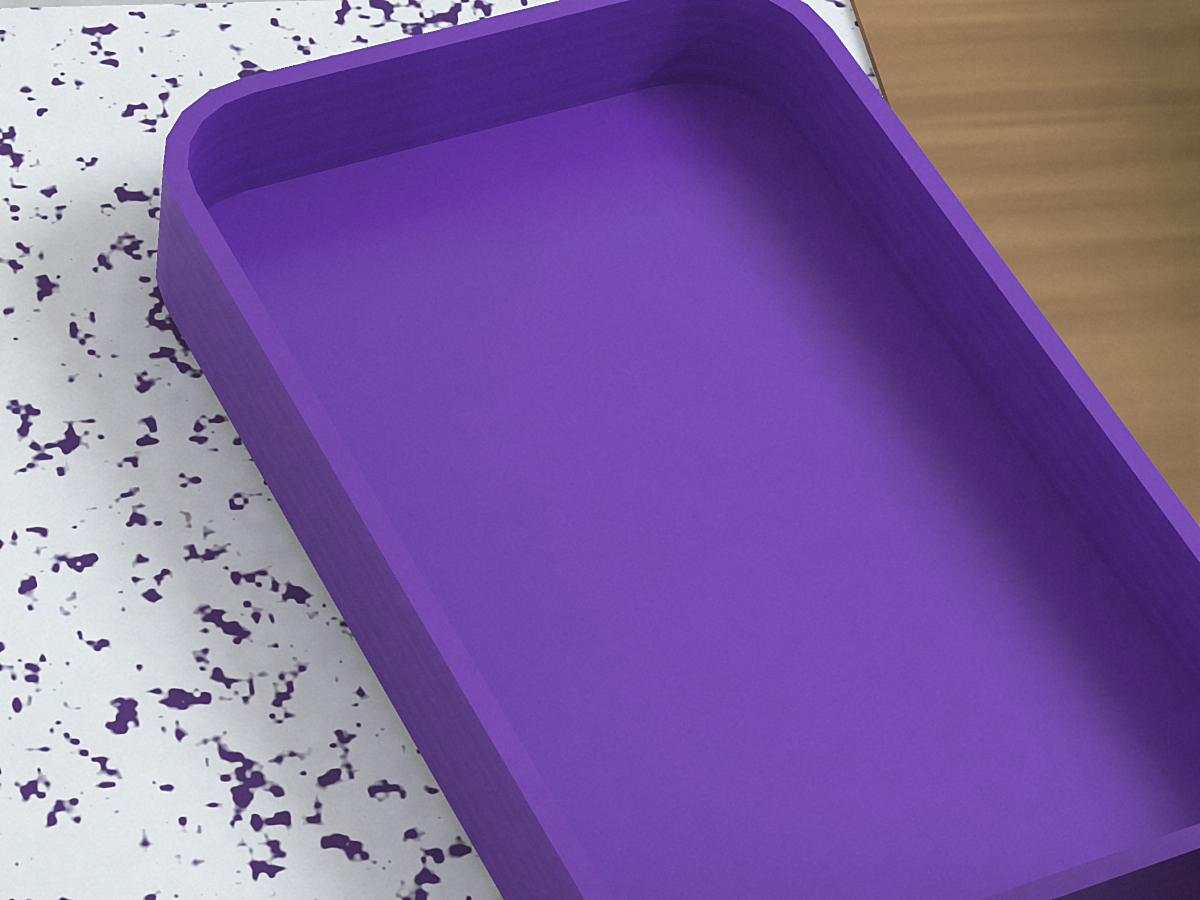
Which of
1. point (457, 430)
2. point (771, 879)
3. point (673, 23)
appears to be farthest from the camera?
point (673, 23)

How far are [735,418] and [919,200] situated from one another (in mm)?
51

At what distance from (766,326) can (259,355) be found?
0.10 m

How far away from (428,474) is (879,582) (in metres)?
0.08

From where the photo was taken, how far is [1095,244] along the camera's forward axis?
776 millimetres

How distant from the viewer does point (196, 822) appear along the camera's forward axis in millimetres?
669

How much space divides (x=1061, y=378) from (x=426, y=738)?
124 mm

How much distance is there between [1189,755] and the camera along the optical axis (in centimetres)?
69.5

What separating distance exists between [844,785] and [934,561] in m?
0.05

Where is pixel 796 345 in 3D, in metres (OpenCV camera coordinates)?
(0.034, -0.018, 0.746)

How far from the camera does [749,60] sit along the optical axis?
0.78 meters

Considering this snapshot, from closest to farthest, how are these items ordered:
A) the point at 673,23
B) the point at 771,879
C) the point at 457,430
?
1. the point at 771,879
2. the point at 457,430
3. the point at 673,23

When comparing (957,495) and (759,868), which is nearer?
(759,868)

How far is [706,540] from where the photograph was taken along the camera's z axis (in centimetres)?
71.4

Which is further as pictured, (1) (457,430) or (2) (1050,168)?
(2) (1050,168)

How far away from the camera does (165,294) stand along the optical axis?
73.7 centimetres

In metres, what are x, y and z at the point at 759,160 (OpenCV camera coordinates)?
(0.028, -0.052, 0.776)

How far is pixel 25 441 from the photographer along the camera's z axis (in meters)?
0.72

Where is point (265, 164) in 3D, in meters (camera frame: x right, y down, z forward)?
(-0.058, -0.049, 0.753)

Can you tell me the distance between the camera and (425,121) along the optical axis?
764 millimetres

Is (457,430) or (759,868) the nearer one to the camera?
(759,868)

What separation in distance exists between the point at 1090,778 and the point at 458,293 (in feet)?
0.46

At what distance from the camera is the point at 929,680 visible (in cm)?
69.9
